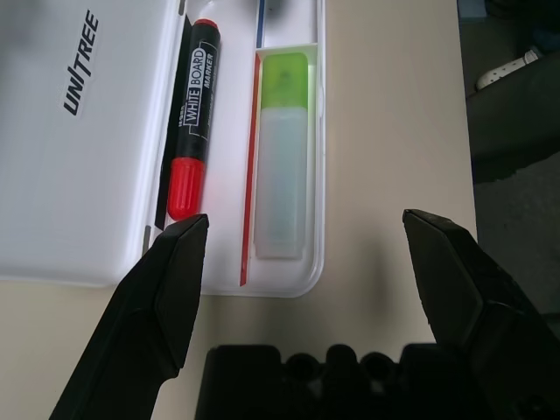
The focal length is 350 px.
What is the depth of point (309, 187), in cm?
17.7
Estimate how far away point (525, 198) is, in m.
0.853
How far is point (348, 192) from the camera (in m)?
0.177
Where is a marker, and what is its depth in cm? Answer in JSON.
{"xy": [189, 162], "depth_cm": 18.0}
